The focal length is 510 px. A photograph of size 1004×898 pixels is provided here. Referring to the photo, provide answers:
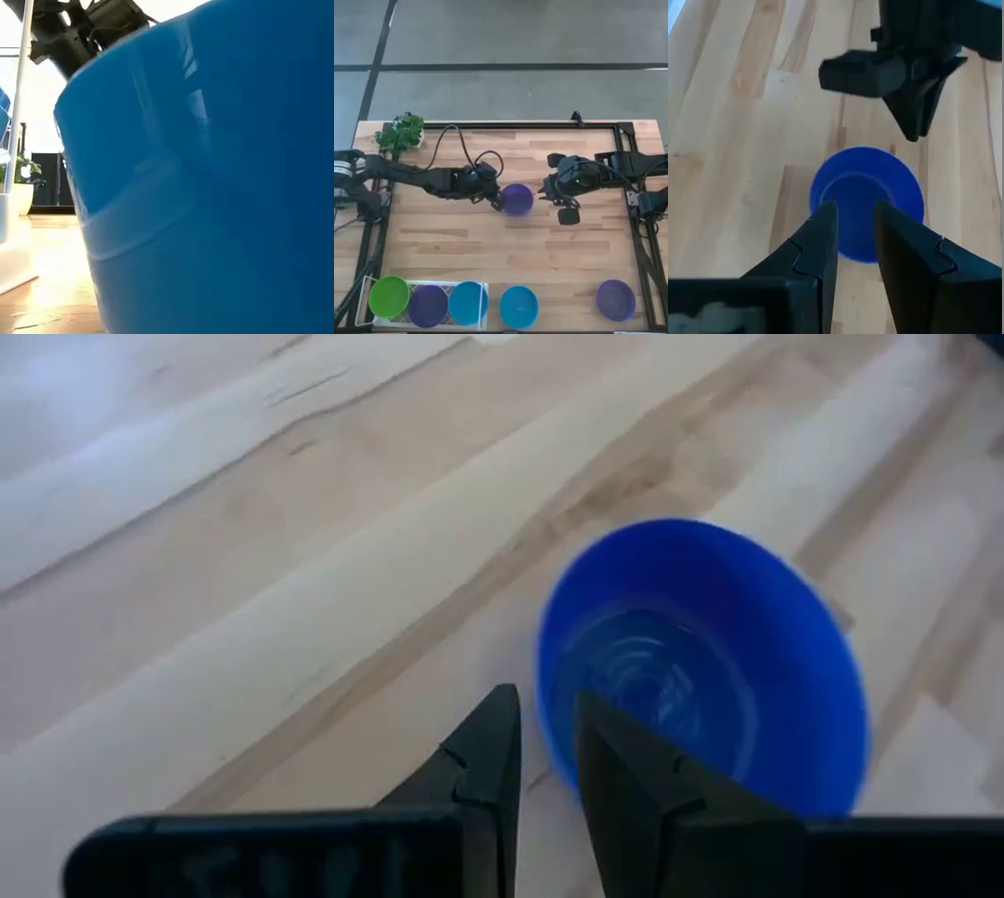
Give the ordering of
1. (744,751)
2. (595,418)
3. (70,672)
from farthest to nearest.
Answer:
(595,418) → (744,751) → (70,672)

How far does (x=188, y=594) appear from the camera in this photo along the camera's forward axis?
18.0 centimetres

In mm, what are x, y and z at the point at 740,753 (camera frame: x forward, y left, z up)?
(203, -94, -53)

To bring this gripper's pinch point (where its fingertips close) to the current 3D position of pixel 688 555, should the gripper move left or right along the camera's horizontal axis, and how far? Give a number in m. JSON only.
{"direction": "right", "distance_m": 0.060}

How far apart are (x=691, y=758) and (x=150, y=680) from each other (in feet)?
0.569

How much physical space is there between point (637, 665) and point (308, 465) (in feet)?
0.517

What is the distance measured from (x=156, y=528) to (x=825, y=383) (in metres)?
0.358

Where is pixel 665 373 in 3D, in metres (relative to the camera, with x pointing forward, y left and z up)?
(0.273, -0.086, 0.134)

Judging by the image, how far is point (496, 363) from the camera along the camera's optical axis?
24.9 centimetres

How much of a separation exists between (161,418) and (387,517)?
0.098 meters

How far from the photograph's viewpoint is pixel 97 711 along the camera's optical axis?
16.2 centimetres

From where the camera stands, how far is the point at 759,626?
0.200 m

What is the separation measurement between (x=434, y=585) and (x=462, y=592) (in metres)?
0.012

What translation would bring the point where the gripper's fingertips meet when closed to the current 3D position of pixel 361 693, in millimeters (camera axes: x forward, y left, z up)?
(73, 62, -7)

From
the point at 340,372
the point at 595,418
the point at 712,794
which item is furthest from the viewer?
the point at 595,418

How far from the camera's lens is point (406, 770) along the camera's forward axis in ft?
0.580

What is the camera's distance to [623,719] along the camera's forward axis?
0.289 ft

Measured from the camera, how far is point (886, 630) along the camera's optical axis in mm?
247

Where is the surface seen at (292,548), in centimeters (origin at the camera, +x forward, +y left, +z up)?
(19.5, 8.2, 2.8)

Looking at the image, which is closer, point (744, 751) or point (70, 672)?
point (70, 672)

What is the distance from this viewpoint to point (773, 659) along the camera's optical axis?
0.654 feet

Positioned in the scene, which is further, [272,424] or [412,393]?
[412,393]

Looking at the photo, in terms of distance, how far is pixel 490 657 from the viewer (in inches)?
7.77

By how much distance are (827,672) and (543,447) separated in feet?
0.496

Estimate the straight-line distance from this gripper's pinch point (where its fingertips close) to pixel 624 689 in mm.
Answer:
102

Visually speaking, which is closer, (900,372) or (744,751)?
(744,751)

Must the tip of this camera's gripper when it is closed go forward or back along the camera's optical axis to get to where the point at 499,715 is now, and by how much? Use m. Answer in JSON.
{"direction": "back", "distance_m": 0.020}
